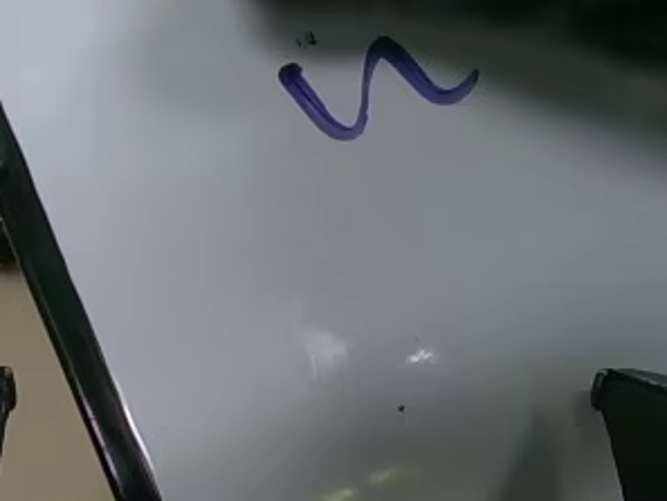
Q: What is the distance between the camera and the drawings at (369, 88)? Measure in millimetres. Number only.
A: 127
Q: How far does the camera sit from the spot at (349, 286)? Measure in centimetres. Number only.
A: 11.6
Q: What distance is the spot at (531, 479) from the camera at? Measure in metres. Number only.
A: 0.110
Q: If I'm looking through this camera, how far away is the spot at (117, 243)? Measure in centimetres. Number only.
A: 11.1
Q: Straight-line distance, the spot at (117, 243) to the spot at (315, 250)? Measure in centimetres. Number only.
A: 2.6
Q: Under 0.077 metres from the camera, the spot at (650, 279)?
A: nope
